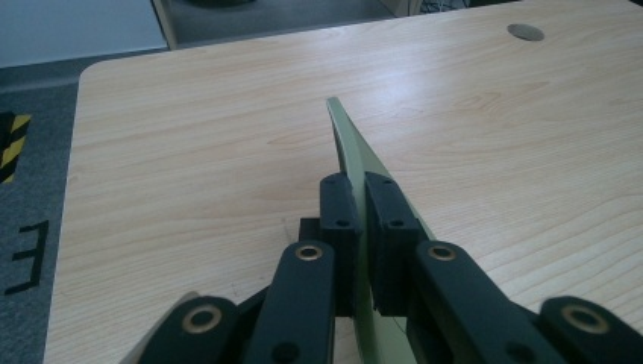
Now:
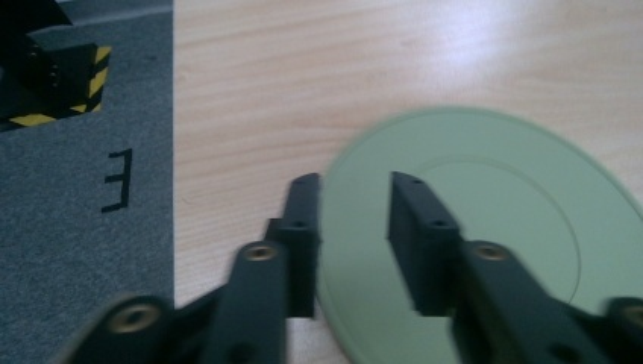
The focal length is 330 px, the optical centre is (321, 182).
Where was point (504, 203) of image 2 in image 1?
hidden
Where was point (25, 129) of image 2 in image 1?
out of view
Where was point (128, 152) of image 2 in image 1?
[43, 224]
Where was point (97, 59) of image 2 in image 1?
[14, 128]
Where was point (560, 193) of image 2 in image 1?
hidden
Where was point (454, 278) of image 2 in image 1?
on the gripper
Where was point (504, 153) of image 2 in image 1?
hidden
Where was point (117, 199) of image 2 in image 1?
[26, 278]
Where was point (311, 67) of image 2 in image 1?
[191, 166]
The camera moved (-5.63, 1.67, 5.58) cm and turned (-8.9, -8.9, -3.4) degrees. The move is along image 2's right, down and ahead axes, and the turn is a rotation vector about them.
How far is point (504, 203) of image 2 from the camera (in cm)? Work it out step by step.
In image 1: hidden, so can't triangulate
Depth ≈ 16.2 cm
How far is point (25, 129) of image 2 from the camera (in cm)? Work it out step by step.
In image 1: out of view, so can't triangulate
Depth ≈ 113.7 cm
